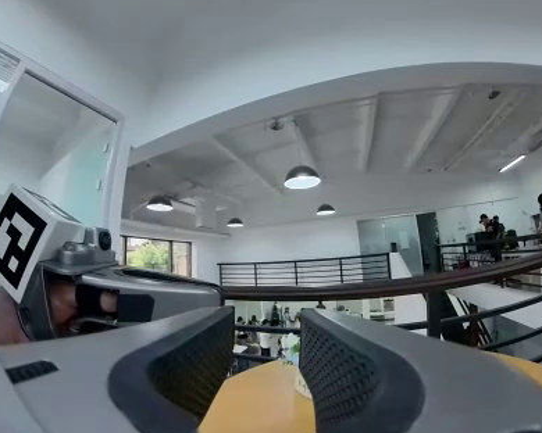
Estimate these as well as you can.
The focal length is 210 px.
Measured from the camera, the spot at pixel [91, 236] is 0.15 m away.
Depth-wise, of the spot at pixel [210, 100] and the spot at pixel [263, 211], the nearer is the spot at pixel [210, 100].
In this photo, of the spot at pixel [160, 102] and the spot at pixel [89, 175], the one closer to the camera is the spot at pixel [89, 175].
The straight-line distance between the spot at pixel [160, 102] and the spot at pixel [263, 211] is 5.64 m.
As far as I can tell, the spot at pixel [328, 199] is 6.62 m from the camera.
In this image, the depth of the spot at pixel [166, 222] is roughly 5.35 m.
